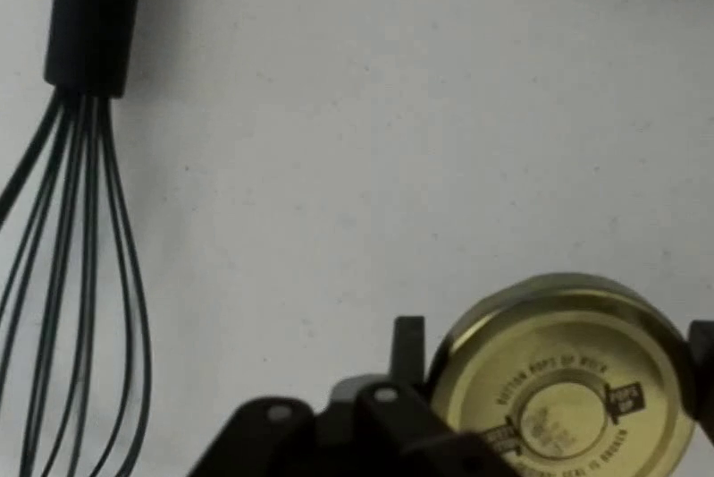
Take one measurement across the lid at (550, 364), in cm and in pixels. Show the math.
Physical size ≈ 6.5 cm
Endpoints: (472, 308), (681, 458)
Apparent size = √((681 - 472)² + (458 - 308)²) = 257 px
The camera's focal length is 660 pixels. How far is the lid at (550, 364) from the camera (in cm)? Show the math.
Depth = focal length × physical size / apparent size = 660 × 6.5 / 257 = 16.7 cm
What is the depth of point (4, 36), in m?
0.215
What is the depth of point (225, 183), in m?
0.220
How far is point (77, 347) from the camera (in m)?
0.227
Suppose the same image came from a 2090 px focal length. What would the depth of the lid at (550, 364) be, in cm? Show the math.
Depth = focal length × physical size / apparent size = 2090 × 6.5 / 257 = 52.9 cm
